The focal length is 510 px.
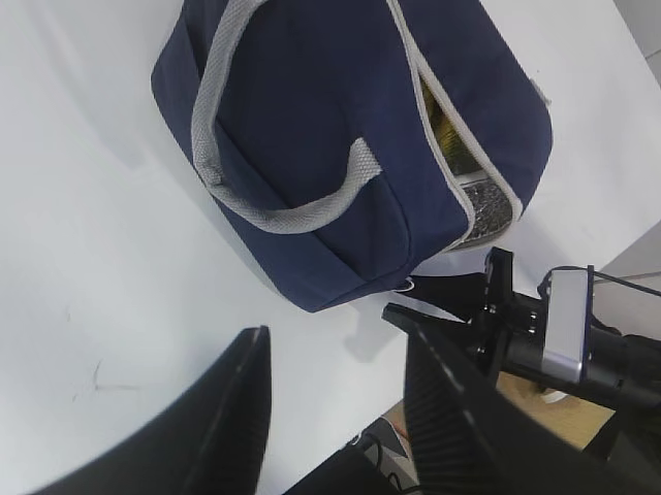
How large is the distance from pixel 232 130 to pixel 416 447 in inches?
9.80

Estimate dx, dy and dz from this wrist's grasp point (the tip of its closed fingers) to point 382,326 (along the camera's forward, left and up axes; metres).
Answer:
(0.349, -0.046, -0.057)

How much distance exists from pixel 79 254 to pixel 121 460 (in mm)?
351

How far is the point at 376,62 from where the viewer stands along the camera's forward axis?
258 millimetres

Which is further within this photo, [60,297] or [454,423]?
[60,297]

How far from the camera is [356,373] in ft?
1.48

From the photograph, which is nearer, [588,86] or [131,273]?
[131,273]

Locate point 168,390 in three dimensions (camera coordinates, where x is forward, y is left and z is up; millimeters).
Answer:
(388, 123, -121)

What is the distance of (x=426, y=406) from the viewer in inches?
3.92

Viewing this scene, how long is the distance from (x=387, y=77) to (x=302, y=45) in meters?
0.05

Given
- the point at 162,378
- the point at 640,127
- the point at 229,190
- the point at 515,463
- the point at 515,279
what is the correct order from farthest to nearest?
the point at 640,127
the point at 515,279
the point at 162,378
the point at 229,190
the point at 515,463

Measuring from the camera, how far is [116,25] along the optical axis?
0.42 meters

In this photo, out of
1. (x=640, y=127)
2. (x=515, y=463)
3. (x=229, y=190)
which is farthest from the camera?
(x=640, y=127)

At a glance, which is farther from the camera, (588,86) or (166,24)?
(588,86)

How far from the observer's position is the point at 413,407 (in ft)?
0.36

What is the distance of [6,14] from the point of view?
393mm

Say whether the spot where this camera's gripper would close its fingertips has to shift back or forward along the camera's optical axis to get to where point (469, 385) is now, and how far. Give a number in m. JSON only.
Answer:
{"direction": "back", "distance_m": 0.031}

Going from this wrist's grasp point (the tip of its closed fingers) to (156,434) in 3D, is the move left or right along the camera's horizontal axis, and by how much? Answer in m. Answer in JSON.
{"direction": "left", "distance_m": 0.028}

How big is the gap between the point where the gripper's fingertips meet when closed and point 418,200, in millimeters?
163

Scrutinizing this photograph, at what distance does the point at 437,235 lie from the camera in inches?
11.06

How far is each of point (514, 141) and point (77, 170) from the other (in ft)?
1.05

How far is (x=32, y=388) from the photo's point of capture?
1.162 ft

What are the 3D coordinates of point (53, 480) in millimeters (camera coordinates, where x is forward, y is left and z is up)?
(348, 189, -170)

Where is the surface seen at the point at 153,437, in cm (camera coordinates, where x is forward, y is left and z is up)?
(7.4, 2.6, -3.0)

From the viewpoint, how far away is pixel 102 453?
1.196ft

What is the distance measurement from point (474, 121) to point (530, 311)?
0.13 m

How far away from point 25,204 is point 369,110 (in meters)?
0.27
